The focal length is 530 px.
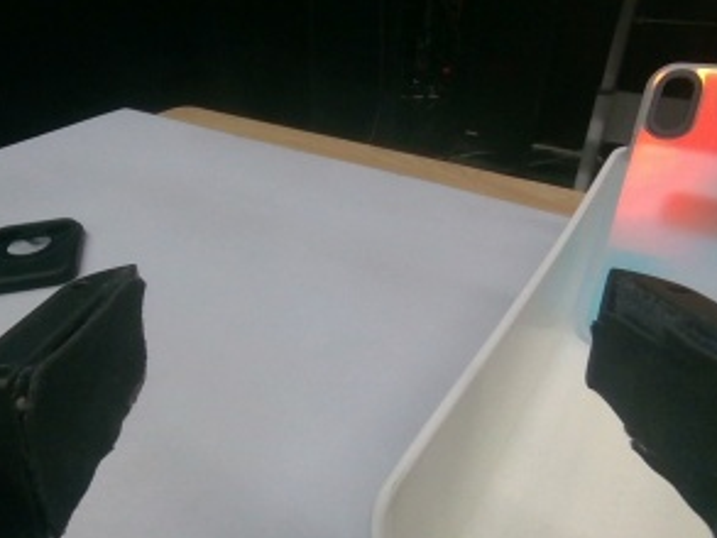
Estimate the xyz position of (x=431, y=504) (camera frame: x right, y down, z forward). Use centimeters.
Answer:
(2.0, 6.5, 14.7)

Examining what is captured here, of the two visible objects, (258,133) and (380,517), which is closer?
(380,517)

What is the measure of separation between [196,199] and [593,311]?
315 millimetres

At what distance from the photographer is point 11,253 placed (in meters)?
0.363

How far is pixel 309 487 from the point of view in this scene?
0.222 meters

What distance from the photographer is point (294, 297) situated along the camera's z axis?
33.2cm

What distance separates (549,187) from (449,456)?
1.383 feet

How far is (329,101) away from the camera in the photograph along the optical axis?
1.597 m

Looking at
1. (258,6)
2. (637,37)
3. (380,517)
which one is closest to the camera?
(380,517)

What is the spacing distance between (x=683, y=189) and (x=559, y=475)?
0.151 m

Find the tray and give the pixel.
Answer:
(480,424)

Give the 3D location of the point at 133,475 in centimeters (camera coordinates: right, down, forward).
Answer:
(-9.8, 9.0, 22.2)

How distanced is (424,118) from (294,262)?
1674mm

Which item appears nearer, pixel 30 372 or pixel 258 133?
pixel 30 372

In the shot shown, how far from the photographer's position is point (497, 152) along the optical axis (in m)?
1.943

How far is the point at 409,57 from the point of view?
6.076 ft

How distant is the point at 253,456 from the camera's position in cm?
23.3

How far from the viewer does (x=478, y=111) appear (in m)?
1.968
